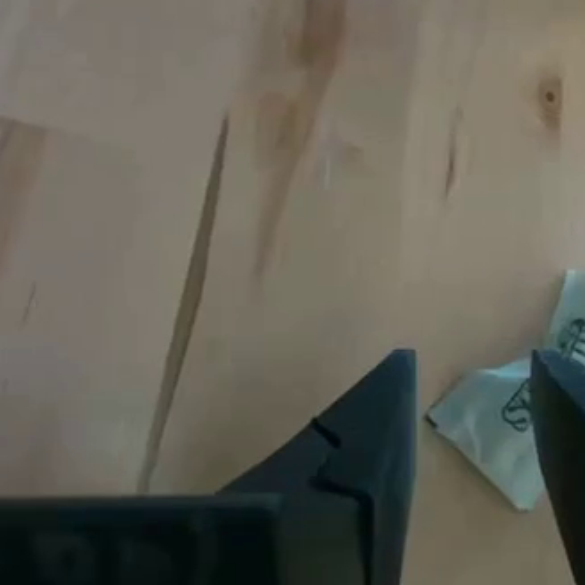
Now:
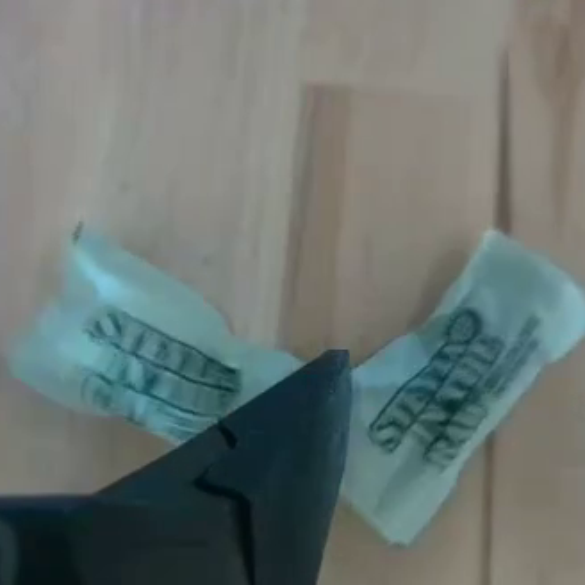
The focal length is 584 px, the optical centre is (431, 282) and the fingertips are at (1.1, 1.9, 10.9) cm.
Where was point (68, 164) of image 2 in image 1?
out of view
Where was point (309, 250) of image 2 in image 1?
out of view
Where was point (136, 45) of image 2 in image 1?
out of view
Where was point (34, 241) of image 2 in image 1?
out of view
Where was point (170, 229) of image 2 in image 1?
out of view
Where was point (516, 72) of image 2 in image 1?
[234, 138]
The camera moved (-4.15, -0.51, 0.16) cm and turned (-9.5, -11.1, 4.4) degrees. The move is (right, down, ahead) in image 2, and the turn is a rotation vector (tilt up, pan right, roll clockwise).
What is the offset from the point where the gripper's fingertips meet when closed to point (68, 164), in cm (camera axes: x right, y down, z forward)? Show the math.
Match in image 1: out of view, so can't triangulate
Depth ≈ 11.7 cm
Right of the camera = (x - centre x) · depth / focal length = (68 - 431) · 11.7 / 584 = -7.3 cm
Down from the camera = (y - centre y) · depth / focal length = (164 - 282) · 11.7 / 584 = -2.4 cm
Offset = (right, down, depth) - fingertips = (-7.3, -2.4, 11.7) - (1.1, 1.9, 10.9) = (-8.4, -4.3, 0.8) cm
Would closing now pinch that exact spot? no
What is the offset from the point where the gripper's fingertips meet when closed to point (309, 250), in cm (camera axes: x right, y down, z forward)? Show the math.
Match in image 1: out of view, so can't triangulate
Depth ≈ 12.0 cm
Right of the camera = (x - centre x) · depth / focal length = (309 - 431) · 12.0 / 584 = -2.5 cm
Down from the camera = (y - centre y) · depth / focal length = (250 - 282) · 12.0 / 584 = -0.7 cm
Offset = (right, down, depth) - fingertips = (-2.5, -0.7, 12.0) - (1.1, 1.9, 10.9) = (-3.6, -2.6, 1.1) cm
Would closing now pinch that exact spot? no
